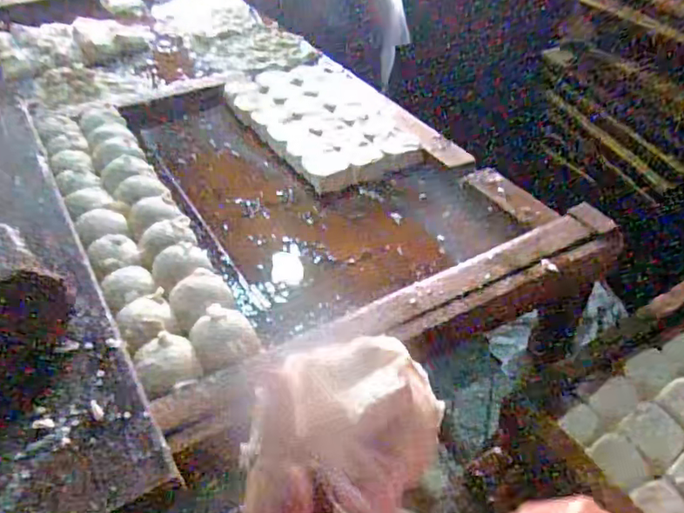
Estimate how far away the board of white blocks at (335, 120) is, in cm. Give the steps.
Edges: (224, 87), (422, 160)
Physical size: about 33.8 cm
Apparent size = sqrt((422 - 224)^2 + (160 - 87)^2) = 211 px
Focal length: about 580 px
Depth = focal length * physical size / apparent size = 580 * 33.8 / 211 = 92.9 cm
